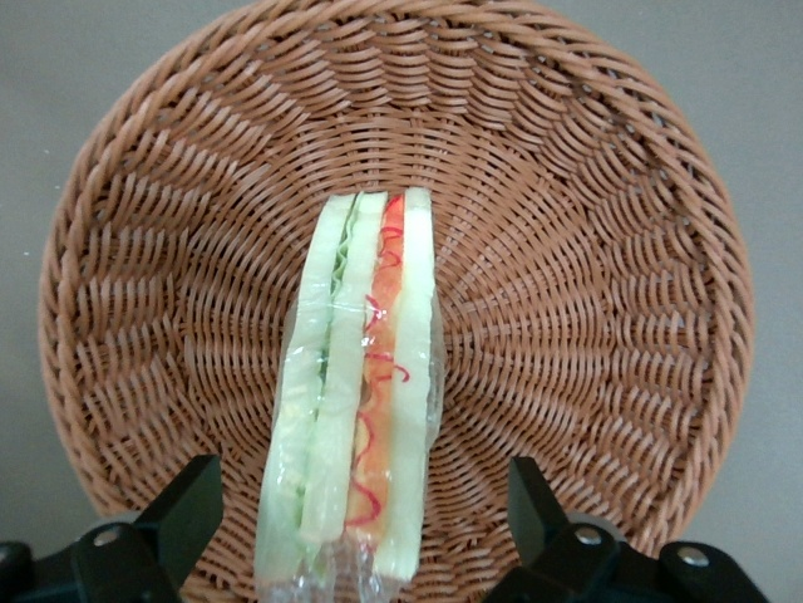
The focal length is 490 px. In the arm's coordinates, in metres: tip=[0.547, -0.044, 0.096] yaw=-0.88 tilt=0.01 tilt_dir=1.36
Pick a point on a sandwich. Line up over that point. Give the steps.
Sandwich: pixel (358, 402)
Where the gripper would land: (368, 464)
Error right in the image: about -0.002 m
Error up in the image: about 0.023 m
Image right, in the arm's axes = (cos(yaw), sin(yaw)) = (cos(-0.88), sin(-0.88)) = (0.637, -0.771)
Image up, in the arm's axes = (-sin(yaw), cos(yaw)) = (0.771, 0.637)
Move = error right * image right + error up * image up = -0.002 * (0.637, -0.771) + 0.023 * (0.771, 0.637) = (0.016, 0.016) m
Goal = tip + move = (0.547, -0.044) + (0.016, 0.016) = (0.563, -0.028) m
Distance to move = sqrt(0.016^2 + 0.016^2) = 0.023 m
Already lined up (within 0.02 m)? 0.023 >= 0.02, so no
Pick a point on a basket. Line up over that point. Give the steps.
Basket: pixel (602, 251)
Where the gripper would land: (368, 464)
Error right in the image: about 0.108 m
Error up in the image: about 0.066 m
Image right, in the arm's axes = (cos(yaw), sin(yaw)) = (cos(-0.88), sin(-0.88)) = (0.637, -0.771)
Image up, in the arm's axes = (-sin(yaw), cos(yaw)) = (0.771, 0.637)
Move = error right * image right + error up * image up = 0.108 * (0.637, -0.771) + 0.066 * (0.771, 0.637) = (0.120, -0.041) m
Goal = tip + move = (0.547, -0.044) + (0.120, -0.041) = (0.667, -0.085) m
Distance to move = sqrt(0.120^2 + (-0.041)^2) = 0.127 m
Already lined up (within 0.02 m)? 0.127 >= 0.02, so no
